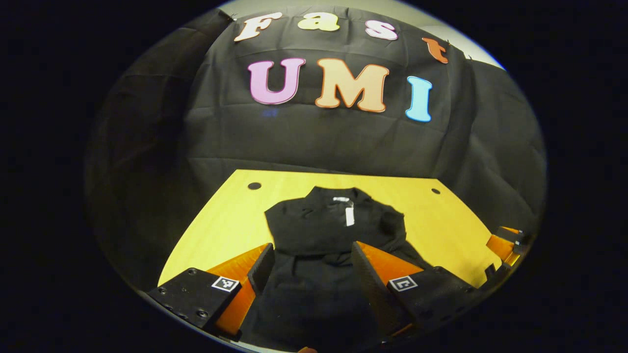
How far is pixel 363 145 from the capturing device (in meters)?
0.733

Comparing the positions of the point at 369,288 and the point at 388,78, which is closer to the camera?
the point at 369,288

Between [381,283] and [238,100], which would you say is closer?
[381,283]

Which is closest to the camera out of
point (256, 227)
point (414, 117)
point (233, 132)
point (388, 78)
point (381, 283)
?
point (381, 283)

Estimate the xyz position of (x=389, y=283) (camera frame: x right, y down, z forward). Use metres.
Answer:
(0.043, 0.068, 0.061)

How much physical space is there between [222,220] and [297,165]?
520 millimetres

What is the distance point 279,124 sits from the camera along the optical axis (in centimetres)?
70.0

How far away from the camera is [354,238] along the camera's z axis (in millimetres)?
323

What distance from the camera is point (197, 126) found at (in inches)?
26.54

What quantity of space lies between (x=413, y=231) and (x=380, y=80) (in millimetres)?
719

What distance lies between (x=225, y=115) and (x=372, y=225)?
34.18 inches

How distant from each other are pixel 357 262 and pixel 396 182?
0.640 m

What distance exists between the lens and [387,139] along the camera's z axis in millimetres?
706

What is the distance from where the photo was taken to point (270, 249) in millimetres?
125

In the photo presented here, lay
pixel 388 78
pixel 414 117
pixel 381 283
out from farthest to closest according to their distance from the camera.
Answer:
1. pixel 414 117
2. pixel 388 78
3. pixel 381 283

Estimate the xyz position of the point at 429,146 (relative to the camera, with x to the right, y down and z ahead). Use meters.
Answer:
(0.620, -0.192, 0.649)

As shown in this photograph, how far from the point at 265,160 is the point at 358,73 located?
2.249ft

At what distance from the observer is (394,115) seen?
25.06 inches

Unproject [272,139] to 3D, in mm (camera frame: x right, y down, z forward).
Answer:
(-210, -222, 742)

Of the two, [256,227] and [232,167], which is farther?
[232,167]

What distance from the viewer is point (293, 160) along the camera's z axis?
0.799 meters

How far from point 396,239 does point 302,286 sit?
25.1cm

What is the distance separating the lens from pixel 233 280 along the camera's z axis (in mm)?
63
